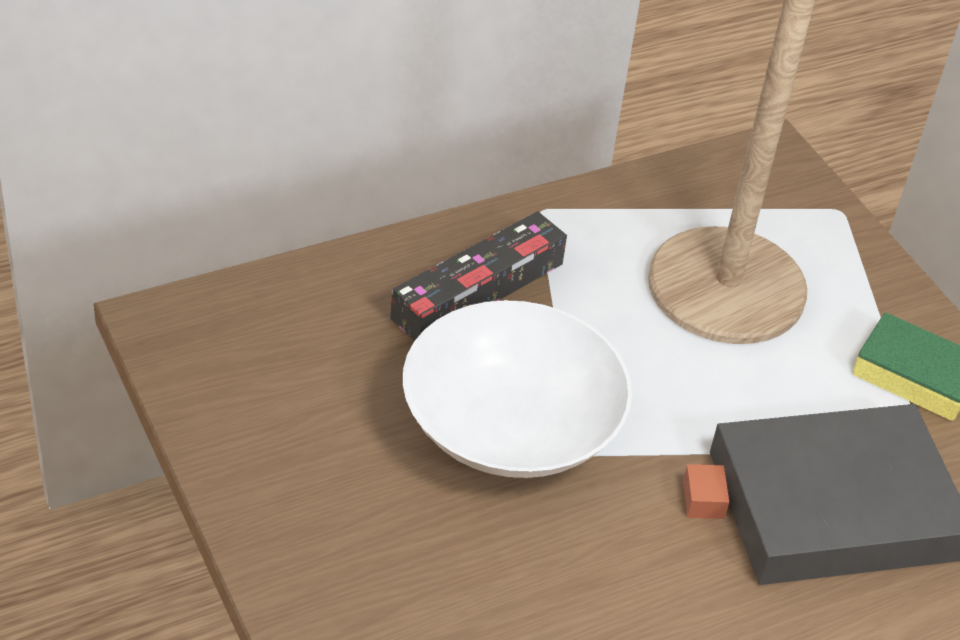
the box at (838,493) z-depth = 1.41 m
straight-line distance the box at (838,493) to the bowl at (516,388) = 0.28 m
pixel (946,548) / the block at (705,491) distance = 0.19 m
farther from camera (pixel (944,279) vs pixel (869,370)) = pixel (944,279)
pixel (496,253) distance to camera = 1.57 m
Euclidean pixel (818,425)–pixel (505,389) = 0.26 m
